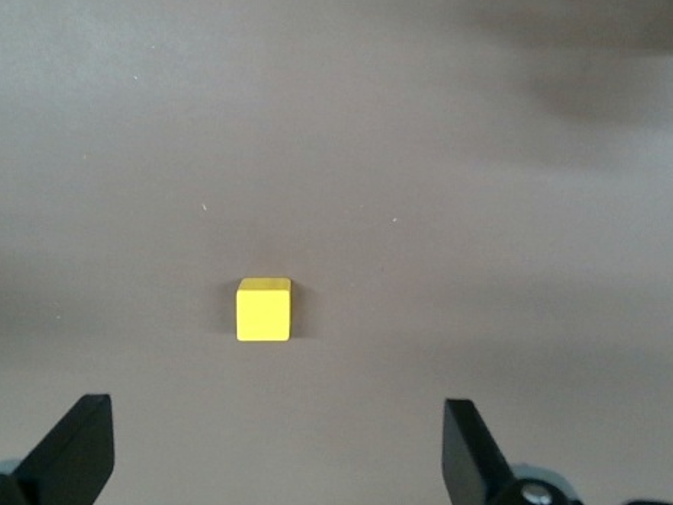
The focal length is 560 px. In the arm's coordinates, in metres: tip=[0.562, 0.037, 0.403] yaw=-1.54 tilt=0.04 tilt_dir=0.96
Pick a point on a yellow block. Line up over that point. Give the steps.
Yellow block: pixel (263, 299)
Where the gripper would land: (317, 228)
Offset right in the picture ≈ -0.049 m
Offset up in the picture ≈ -0.059 m
Picture right, in the arm's axes = (cos(yaw), sin(yaw)) = (cos(-1.54), sin(-1.54)) = (0.031, -1.000)
Picture up, in the arm's axes = (-sin(yaw), cos(yaw)) = (1.000, 0.031)
Move = offset right × picture right + offset up × picture up = -0.049 × (0.031, -1.000) + (-0.059) × (1.000, 0.031) = (-0.061, 0.047) m
New position = tip + move = (0.562, 0.037) + (-0.061, 0.047) = (0.501, 0.084) m
Length of the move = √((-0.061)² + 0.047²) = 0.077 m
Lined up before the move (within 0.02 m)? 0.077 ≥ 0.02, so no
